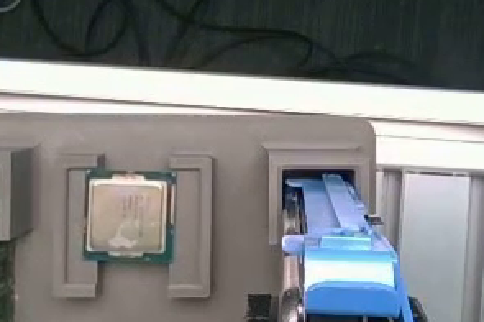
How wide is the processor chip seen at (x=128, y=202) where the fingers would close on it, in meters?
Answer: 0.035 meters
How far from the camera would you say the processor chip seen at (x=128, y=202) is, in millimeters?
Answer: 266 millimeters
